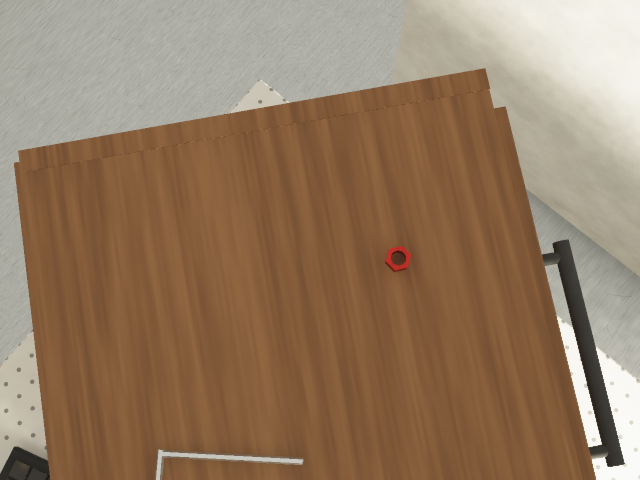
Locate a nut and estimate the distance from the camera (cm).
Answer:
[403, 253], 48.5 cm

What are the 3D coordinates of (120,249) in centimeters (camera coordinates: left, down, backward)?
(11.5, 0.5, -49.1)

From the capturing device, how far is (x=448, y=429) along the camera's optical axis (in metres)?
0.469

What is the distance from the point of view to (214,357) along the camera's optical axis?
478 millimetres

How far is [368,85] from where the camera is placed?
5.252 ft

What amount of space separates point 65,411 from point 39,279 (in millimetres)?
77

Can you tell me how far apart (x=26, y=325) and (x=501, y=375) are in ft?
3.971

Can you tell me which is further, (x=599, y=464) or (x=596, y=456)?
(x=599, y=464)

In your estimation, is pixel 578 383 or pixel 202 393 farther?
pixel 578 383

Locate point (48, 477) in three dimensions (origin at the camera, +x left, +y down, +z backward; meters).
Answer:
(0.267, 0.234, -0.839)

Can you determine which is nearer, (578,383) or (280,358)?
(280,358)

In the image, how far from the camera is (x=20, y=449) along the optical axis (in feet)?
2.782

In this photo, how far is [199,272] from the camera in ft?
1.602

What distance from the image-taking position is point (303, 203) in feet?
1.628

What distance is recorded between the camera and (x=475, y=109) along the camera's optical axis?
50.8cm

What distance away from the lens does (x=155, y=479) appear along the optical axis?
46.2 cm

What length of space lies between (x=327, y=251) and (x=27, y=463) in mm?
505

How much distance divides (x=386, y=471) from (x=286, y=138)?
0.199 metres
